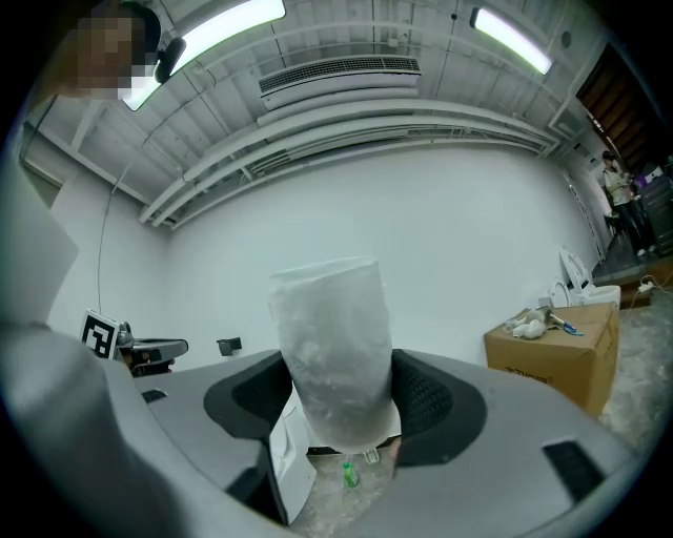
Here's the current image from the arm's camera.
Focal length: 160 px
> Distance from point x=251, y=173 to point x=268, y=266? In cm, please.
Somewhere around 100.8 cm.
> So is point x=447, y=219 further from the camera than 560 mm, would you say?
Yes.
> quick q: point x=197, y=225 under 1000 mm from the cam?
No.
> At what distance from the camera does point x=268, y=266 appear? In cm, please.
Maybe 128.4 cm.
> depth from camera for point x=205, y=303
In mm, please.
Estimated at 1310 mm.
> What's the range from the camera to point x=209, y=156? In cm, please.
Maybe 101.8 cm.
